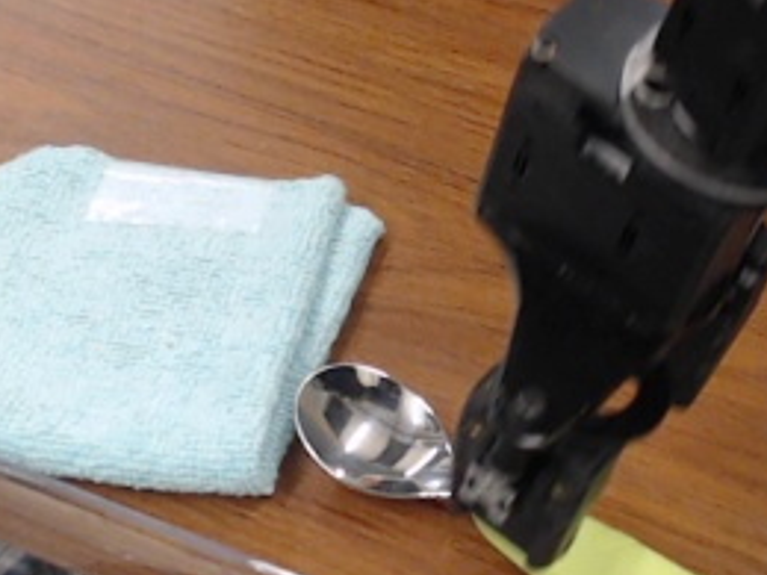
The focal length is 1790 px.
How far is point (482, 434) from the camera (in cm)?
33.5
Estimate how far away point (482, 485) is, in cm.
32.7
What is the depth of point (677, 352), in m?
0.395
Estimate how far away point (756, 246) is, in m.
0.371
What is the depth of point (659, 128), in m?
0.299
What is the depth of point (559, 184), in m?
0.323
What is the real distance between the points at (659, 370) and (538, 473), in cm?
7.7
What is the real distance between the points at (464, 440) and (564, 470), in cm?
2.3
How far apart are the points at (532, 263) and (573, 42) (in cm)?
4.6
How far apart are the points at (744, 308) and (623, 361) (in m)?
0.060
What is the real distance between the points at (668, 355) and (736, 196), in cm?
10.6
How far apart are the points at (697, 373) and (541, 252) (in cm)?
7.3
